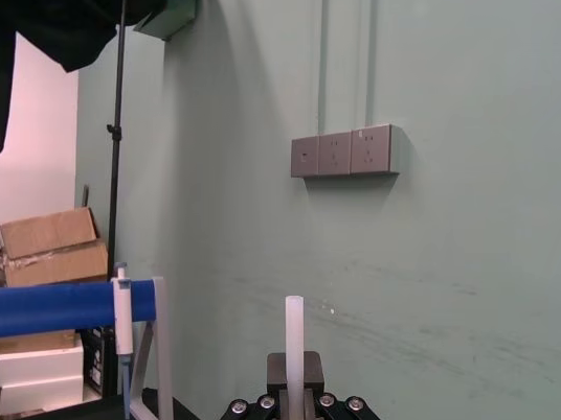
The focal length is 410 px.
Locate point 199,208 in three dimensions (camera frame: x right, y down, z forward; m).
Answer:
(-0.260, -0.004, 1.314)

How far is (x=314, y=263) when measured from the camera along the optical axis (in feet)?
3.037

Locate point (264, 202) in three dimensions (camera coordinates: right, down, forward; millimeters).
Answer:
(-43, -20, 1066)

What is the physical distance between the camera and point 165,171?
59.27 inches

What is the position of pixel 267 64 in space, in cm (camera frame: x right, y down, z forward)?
(-3.5, -37.8, 107.3)

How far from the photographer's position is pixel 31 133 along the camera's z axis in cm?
228.9

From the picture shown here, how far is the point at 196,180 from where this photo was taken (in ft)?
4.382

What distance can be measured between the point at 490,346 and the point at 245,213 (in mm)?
677

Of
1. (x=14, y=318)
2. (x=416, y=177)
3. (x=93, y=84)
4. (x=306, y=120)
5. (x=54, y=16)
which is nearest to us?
(x=14, y=318)

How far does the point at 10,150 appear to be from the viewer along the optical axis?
7.327ft

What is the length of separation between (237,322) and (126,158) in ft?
3.372

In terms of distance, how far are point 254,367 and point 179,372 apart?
17.54 inches

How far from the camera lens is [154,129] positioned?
1.593 m

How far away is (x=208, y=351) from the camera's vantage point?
1255mm

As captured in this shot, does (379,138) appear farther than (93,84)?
No

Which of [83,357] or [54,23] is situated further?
[83,357]

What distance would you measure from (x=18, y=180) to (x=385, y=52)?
222.4 cm

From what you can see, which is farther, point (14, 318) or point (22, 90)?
point (22, 90)

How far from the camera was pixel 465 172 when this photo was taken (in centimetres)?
67.9

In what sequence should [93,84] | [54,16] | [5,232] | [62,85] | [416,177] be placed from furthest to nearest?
[62,85]
[93,84]
[5,232]
[54,16]
[416,177]

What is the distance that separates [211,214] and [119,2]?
66.0cm

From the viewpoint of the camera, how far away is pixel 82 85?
2.382 metres

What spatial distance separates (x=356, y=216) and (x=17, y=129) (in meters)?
2.195
